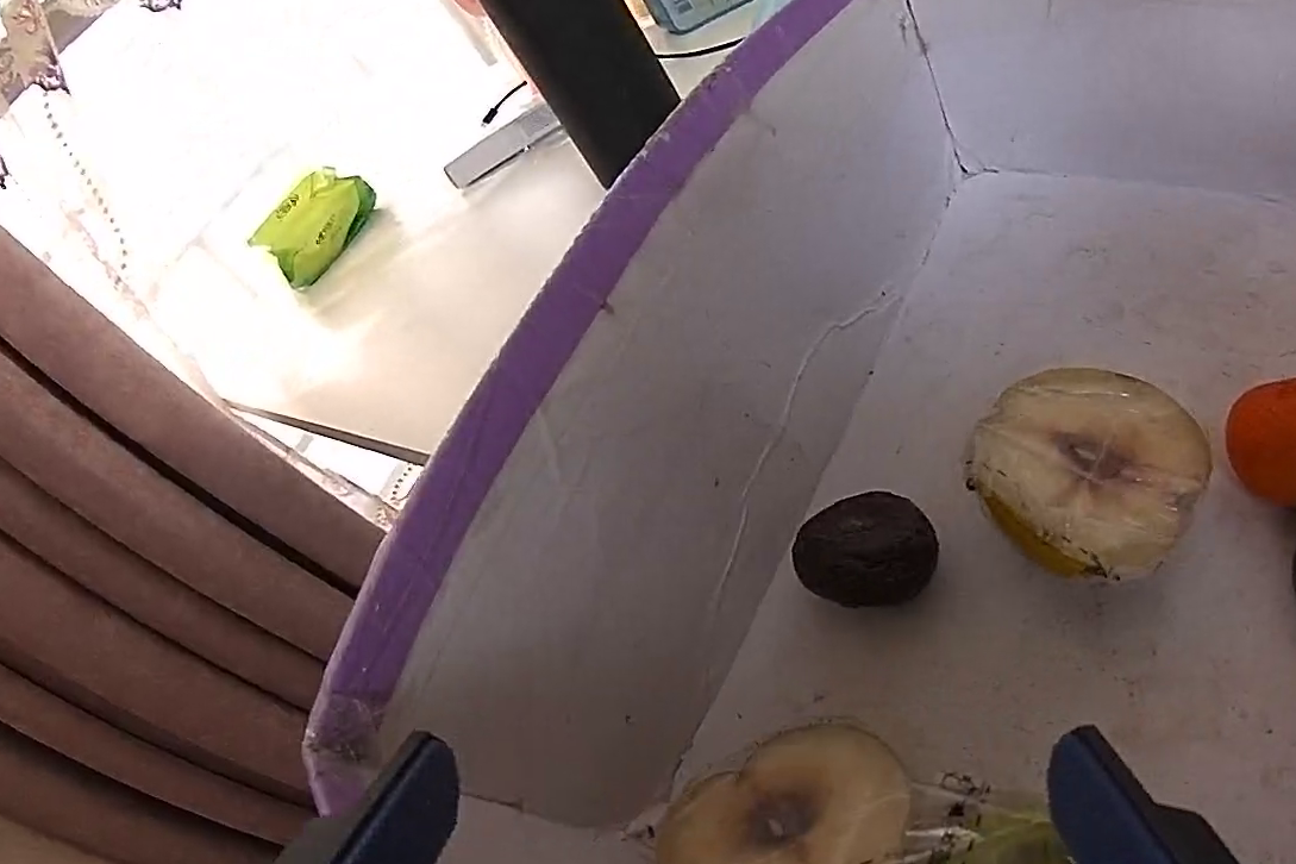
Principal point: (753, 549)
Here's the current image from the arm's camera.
how far is the green packet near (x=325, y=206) from the camera along each axis (x right, y down, z forward)? give three numbers in cm.
(-42.7, -32.7, 58.5)
